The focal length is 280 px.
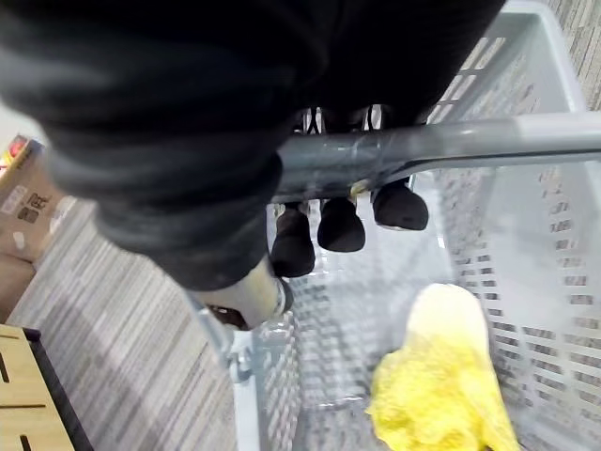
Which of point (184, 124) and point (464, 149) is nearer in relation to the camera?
point (184, 124)

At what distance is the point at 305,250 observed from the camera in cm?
11.4

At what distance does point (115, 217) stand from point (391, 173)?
0.078m

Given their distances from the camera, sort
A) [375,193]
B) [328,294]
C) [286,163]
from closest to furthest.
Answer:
[286,163], [375,193], [328,294]

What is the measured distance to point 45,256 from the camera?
95.7 cm

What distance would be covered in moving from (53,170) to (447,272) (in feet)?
1.226

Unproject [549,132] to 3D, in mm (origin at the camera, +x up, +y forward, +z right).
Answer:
(32, 87, 78)

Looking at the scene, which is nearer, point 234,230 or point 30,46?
point 30,46

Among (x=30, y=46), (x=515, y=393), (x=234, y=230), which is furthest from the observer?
(x=515, y=393)

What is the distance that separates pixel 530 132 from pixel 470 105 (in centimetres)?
21.7

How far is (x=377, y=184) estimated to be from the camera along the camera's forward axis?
0.326ft

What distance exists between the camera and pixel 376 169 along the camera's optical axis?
0.087m

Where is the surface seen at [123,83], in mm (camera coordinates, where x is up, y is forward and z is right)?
(20, 36, -22)

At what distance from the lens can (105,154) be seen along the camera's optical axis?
0.043 metres

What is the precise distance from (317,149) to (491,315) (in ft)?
0.989

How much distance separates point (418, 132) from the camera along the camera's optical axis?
0.270 feet

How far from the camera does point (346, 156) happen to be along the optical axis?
8.3cm

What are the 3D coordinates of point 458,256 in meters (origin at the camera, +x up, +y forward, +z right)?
(-0.024, 0.329, 0.190)

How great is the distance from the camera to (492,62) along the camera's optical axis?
0.745 ft

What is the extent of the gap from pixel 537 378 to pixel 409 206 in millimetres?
239

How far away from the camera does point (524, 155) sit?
0.091 metres

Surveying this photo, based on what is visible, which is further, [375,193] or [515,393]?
[515,393]

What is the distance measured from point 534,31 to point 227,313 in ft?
0.887
